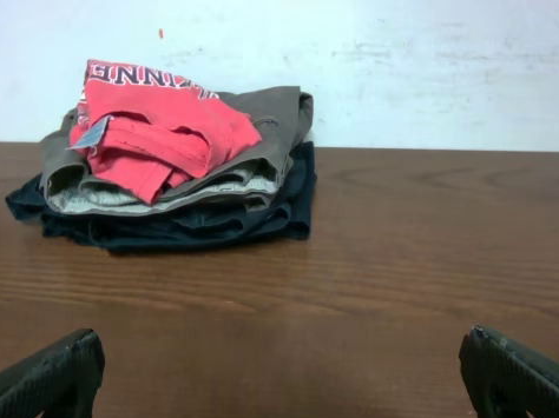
Along the tool's pointing axis, how far past the tip is the grey garment at 245,181? In centimeters, please. Format: JSON
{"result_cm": 24.8}
Along the line the hand is pointing, how far ahead of the fingertips does the small tag lie? In centimeters, please. Format: JSON
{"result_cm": 23.7}
How much space is there between your fingertips and the black garment at 211,225? In centimeters, please. Format: JSON
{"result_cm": 26.6}
Is the small tag rightward of where the gripper currently is? Format: JSON
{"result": false}
In this picture, the grey garment at 245,181 is left of the gripper or right? Format: JSON
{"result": "left"}
